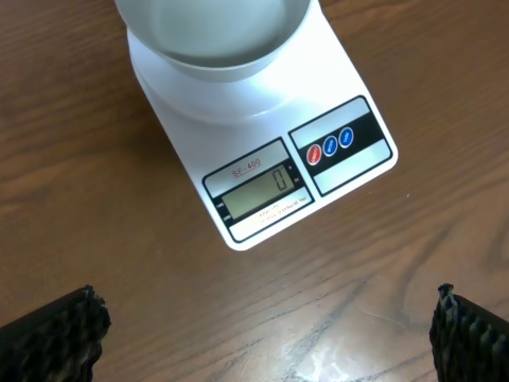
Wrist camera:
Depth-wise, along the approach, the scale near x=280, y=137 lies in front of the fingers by 7.1 inches.
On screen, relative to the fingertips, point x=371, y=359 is lower.
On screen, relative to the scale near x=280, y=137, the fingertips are lower.
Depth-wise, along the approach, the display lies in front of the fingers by 6.4 inches.
